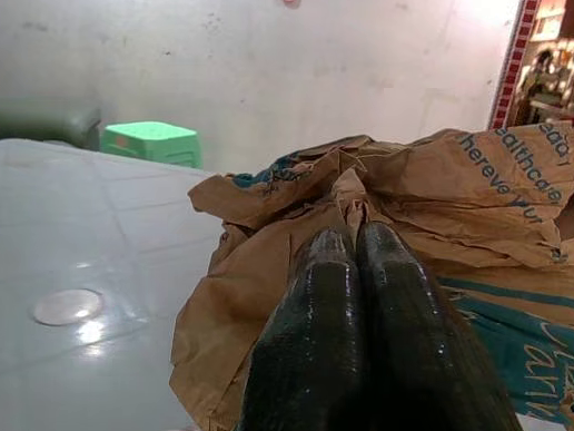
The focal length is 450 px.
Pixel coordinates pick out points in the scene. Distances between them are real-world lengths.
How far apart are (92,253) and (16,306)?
0.305ft

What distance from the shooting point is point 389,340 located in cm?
6.2

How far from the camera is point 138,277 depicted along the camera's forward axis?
1.259ft

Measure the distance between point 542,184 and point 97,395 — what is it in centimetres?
24.9

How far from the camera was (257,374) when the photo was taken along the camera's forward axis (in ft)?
0.209

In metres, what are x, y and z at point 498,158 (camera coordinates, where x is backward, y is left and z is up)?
(-0.118, -0.057, 0.015)

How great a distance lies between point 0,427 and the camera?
0.234 meters

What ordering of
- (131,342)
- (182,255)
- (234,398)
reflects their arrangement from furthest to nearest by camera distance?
(182,255) > (131,342) > (234,398)

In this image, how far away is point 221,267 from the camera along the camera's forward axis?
0.408 feet

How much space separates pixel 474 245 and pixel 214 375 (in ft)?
0.249

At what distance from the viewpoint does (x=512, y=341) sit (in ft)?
0.358

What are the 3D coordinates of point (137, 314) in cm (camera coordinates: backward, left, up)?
(-33.4, 10.9, -7.2)

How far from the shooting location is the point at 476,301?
0.117 metres

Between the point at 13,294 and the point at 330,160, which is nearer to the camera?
the point at 330,160

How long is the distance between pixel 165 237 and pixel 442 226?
0.377 m

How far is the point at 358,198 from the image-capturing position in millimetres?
115

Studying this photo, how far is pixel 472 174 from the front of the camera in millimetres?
119

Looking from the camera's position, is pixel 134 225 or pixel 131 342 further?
pixel 134 225

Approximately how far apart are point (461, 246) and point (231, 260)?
63 millimetres

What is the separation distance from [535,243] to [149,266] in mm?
344

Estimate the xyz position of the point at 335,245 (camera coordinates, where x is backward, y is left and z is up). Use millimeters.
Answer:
(-84, -9, -6)

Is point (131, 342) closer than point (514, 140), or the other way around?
point (514, 140)

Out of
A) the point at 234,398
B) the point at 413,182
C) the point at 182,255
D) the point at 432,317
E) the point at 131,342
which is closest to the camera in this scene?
the point at 432,317
